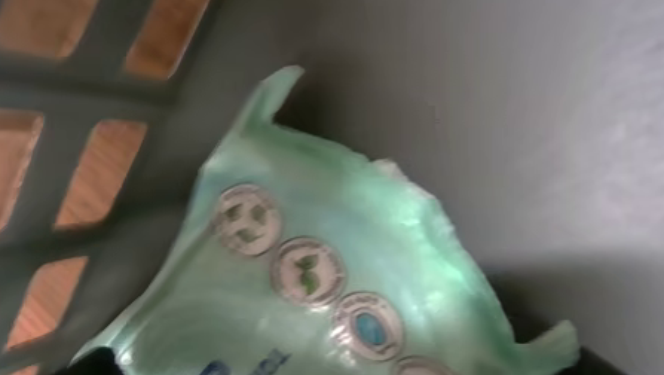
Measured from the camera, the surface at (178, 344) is 97 millimetres away.
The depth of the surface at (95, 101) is 85 millimetres.
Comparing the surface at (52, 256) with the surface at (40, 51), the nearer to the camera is the surface at (40, 51).
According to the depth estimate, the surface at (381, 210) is 90 millimetres from the camera.
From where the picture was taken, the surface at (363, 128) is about 103 millimetres away.
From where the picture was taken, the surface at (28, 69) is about 71 millimetres away.
